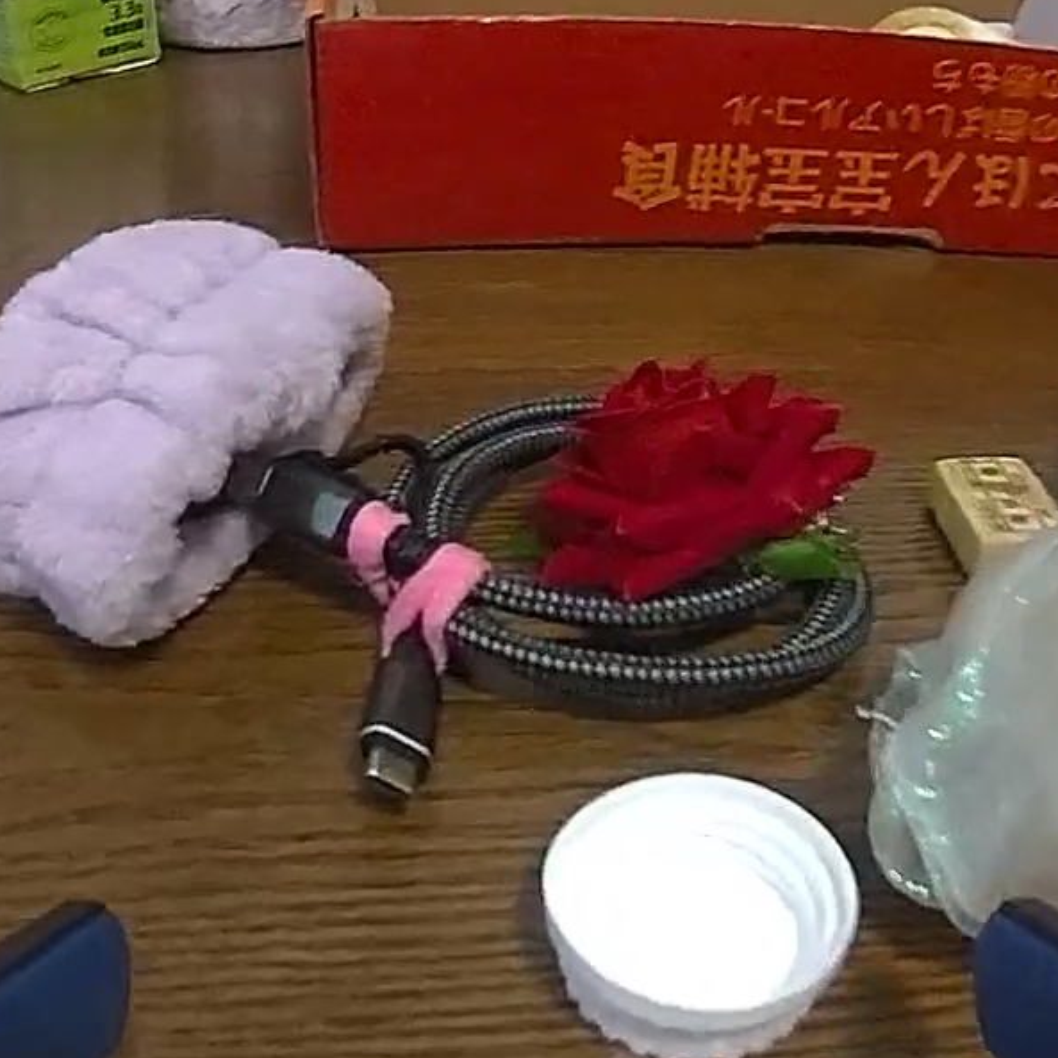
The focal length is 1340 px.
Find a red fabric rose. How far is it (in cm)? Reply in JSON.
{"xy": [686, 470], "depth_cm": 22.6}
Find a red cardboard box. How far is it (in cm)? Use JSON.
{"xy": [507, 82], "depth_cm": 35.8}
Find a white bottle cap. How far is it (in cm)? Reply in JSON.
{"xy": [696, 905], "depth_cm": 17.2}
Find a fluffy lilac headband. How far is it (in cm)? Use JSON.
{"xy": [81, 446], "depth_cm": 21.1}
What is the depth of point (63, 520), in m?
0.208
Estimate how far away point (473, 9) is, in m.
0.556
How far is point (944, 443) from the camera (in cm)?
30.7
